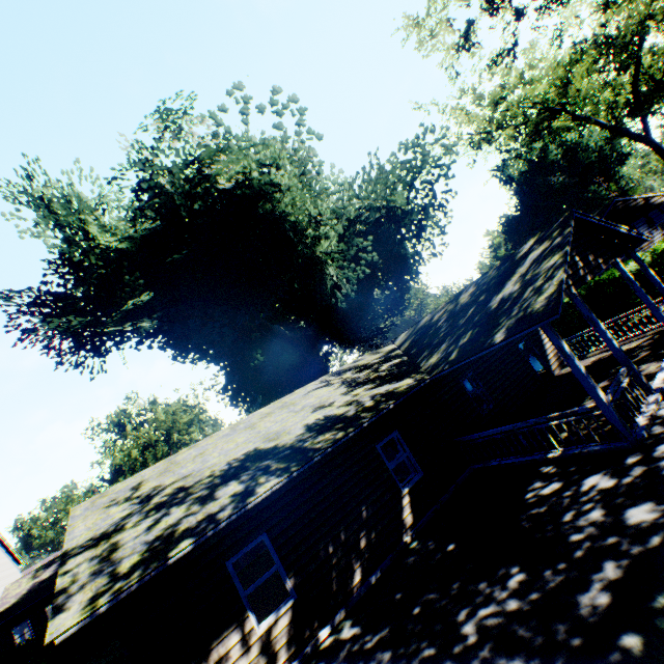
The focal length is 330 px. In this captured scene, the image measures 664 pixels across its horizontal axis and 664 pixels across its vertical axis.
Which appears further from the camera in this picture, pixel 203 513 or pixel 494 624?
pixel 203 513

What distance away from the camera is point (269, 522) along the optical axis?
813 cm

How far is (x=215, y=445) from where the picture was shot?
1166 cm

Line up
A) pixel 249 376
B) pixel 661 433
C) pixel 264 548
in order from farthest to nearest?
pixel 249 376 → pixel 264 548 → pixel 661 433

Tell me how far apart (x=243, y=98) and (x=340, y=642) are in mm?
27156

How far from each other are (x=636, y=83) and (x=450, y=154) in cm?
1418

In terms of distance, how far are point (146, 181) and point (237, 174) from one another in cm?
702

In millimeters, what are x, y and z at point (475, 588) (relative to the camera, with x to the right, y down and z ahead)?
(2790, 4985, 6445)

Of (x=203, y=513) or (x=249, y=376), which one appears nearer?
(x=203, y=513)

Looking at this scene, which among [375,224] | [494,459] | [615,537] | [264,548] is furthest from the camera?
[375,224]

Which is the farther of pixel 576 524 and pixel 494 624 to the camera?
pixel 576 524

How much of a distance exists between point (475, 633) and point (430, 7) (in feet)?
86.3

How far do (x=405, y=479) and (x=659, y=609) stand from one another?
34.6 ft

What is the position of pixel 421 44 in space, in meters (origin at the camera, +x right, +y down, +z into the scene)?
(4.80, -15.41, 17.77)

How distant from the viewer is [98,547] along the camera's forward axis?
734 cm

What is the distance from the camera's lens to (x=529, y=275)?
33.3ft

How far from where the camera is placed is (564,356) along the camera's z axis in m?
8.15

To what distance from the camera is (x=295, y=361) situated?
26.6 m

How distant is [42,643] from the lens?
16.7 meters

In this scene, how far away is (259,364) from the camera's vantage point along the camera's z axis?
2702 centimetres

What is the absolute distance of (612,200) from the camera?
80.0 feet

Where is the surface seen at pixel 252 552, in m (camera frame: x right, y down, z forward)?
(-3.87, 10.74, 16.17)

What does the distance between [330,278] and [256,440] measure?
37.2 ft
